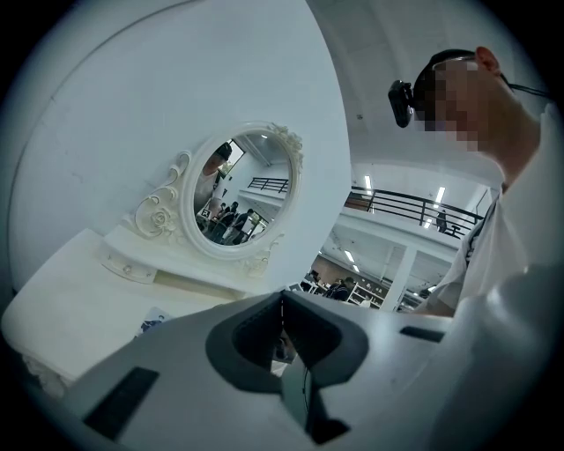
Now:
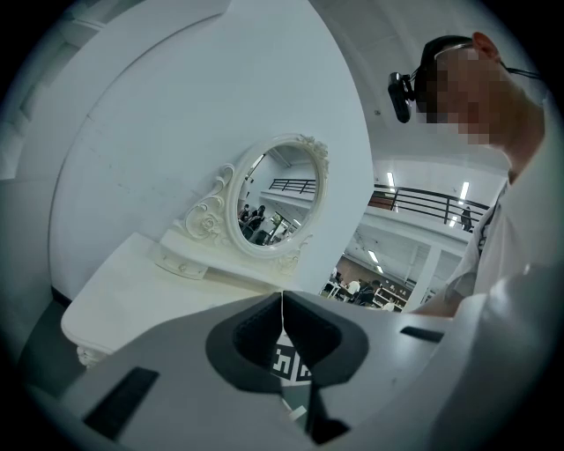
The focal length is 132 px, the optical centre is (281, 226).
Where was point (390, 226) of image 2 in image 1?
[367, 227]
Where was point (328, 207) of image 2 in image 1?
[301, 205]
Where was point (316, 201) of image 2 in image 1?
[289, 197]
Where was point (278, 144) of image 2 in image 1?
[248, 131]
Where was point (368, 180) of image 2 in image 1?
[345, 180]
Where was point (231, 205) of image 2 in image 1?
[186, 198]
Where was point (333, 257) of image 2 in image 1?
[307, 257]
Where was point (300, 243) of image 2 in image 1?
[269, 243]
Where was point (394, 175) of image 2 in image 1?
[371, 178]
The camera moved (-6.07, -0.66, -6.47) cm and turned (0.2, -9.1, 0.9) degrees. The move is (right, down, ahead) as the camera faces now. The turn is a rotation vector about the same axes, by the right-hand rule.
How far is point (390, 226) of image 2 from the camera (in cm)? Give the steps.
Same point in image 1: (367, 227)
Lens distortion: too large to triangulate
Depth ~ 240.5 cm
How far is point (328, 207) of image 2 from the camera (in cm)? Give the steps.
Same point in image 1: (301, 205)
Lens distortion: small
With the camera's turn undone = (301, 205) rotated by (-0.2, 9.1, -0.9) degrees = (323, 204)
Shift in x = 323 - 328 = -5 px, too small to triangulate
Depth ~ 86.2 cm
